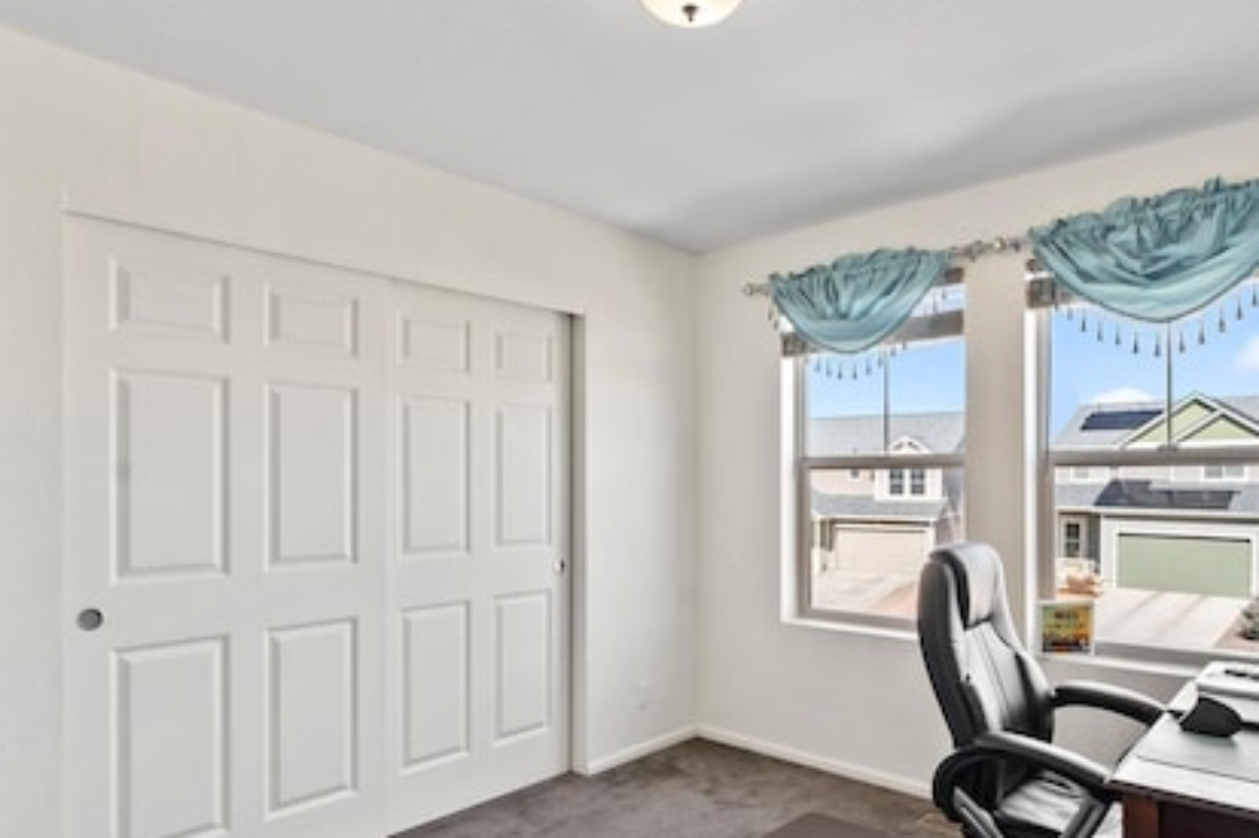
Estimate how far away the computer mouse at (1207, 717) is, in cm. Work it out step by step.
Opposite edges: (1183, 713), (1243, 727)
Real size ≈ 12.4 cm
Apparent size = √((1243 − 1183)² + (727 − 713)²) = 62 px
Focal length ≈ 830 px
Depth = focal length × real size / apparent size = 830 × 12.4 / 62 = 166.0 cm
